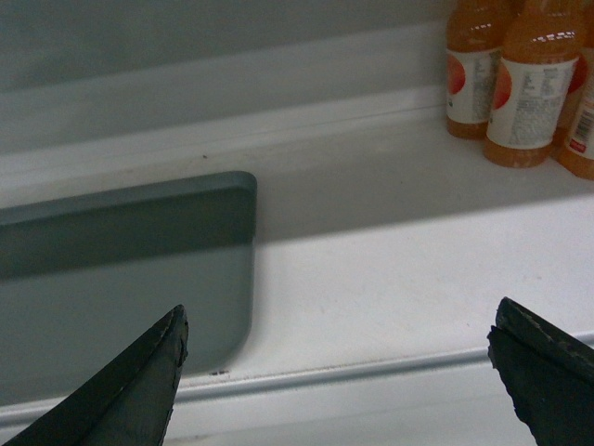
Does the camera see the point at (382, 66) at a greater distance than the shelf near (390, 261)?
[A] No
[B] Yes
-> [B]
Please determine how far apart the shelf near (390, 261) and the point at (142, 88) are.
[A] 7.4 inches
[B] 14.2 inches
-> [B]
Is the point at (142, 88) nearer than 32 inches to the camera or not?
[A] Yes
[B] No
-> [A]
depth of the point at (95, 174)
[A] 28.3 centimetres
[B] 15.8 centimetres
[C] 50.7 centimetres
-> [C]
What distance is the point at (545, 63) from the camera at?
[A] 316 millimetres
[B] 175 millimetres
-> [A]
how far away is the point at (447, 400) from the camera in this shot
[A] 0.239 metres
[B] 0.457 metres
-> [A]
